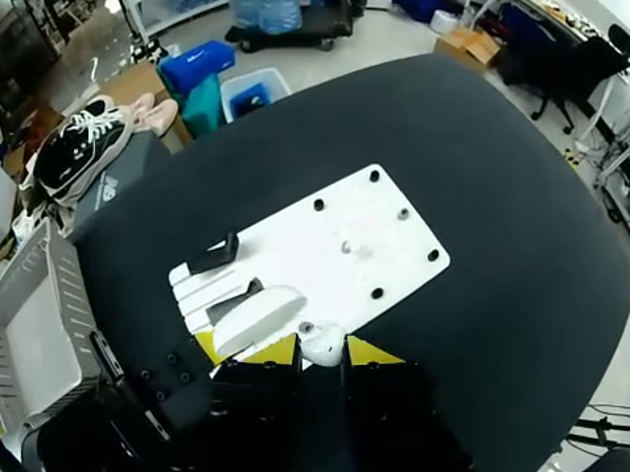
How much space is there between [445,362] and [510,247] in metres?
0.18

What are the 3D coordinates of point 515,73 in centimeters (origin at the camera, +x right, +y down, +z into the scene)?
(151.5, -123.3, 143.3)

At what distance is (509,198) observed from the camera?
336 mm

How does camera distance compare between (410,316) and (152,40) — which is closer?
(410,316)

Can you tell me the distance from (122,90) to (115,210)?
0.89m

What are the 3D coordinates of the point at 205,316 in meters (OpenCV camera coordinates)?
(-0.122, 0.089, 0.283)

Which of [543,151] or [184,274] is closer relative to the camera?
[184,274]

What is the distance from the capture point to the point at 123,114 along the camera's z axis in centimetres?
52.1

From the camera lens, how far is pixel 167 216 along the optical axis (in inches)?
13.37

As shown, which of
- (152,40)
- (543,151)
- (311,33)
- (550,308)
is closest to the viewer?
(550,308)

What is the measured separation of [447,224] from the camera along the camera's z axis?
323 mm

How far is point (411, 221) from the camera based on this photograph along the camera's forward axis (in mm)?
317

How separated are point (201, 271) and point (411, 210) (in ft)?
0.83

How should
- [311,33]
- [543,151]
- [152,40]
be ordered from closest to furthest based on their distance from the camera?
[543,151] → [152,40] → [311,33]

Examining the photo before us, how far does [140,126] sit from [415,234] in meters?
0.77

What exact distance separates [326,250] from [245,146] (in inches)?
7.74

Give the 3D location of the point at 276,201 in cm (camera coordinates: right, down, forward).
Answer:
(-4.7, -4.2, 34.0)

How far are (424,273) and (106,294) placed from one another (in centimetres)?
41.4

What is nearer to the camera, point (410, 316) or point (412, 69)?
point (410, 316)

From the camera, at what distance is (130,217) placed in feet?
1.12

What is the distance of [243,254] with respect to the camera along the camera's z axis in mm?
308

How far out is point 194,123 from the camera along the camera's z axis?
3.463 ft

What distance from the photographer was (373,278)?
293 millimetres
